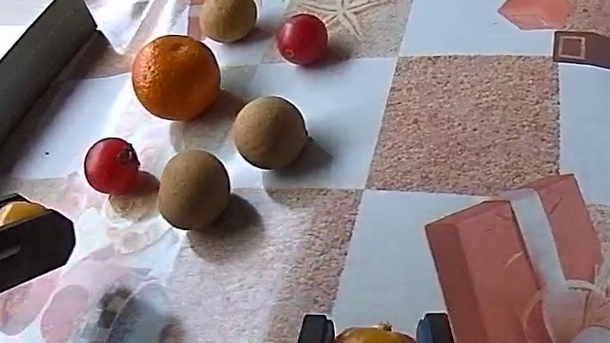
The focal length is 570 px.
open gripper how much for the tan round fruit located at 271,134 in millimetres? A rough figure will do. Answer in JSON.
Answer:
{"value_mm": 25}
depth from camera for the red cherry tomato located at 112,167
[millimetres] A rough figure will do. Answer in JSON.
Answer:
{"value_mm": 207}
